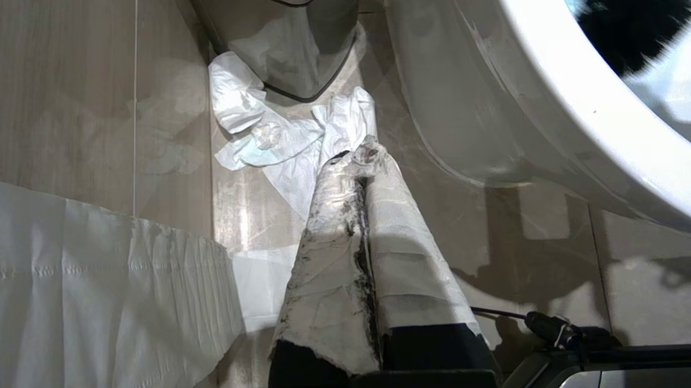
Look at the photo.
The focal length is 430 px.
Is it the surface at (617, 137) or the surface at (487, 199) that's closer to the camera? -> The surface at (617, 137)
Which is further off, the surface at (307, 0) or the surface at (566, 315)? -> The surface at (566, 315)
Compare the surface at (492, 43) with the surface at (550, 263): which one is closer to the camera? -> The surface at (492, 43)
